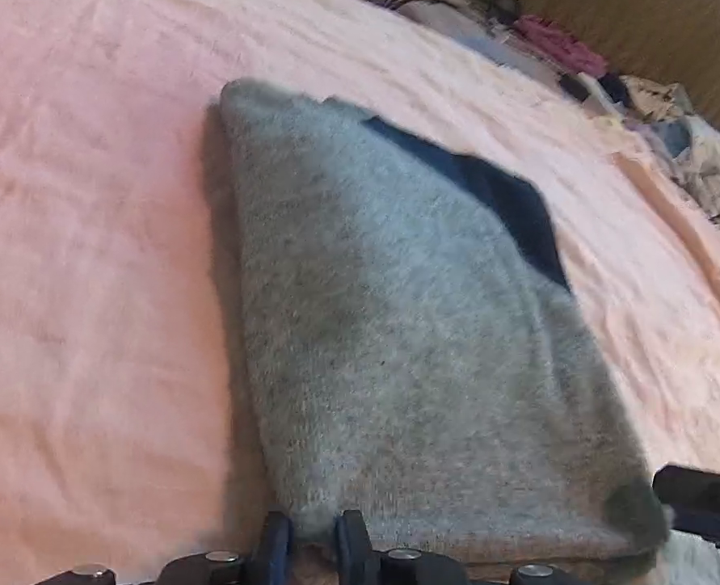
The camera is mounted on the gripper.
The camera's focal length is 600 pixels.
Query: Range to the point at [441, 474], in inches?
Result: I'd say 7.4 in.
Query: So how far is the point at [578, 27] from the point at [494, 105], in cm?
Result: Estimated: 123.6 cm.
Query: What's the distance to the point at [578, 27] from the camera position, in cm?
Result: It's about 158.9 cm away.
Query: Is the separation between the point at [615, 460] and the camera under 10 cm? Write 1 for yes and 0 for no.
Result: 0
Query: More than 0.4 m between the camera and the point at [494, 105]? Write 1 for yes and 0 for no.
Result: 1
